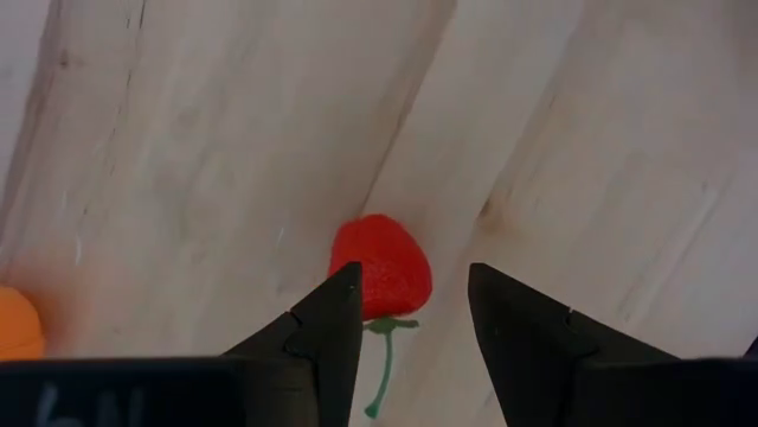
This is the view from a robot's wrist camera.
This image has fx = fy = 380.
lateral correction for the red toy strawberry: Left.
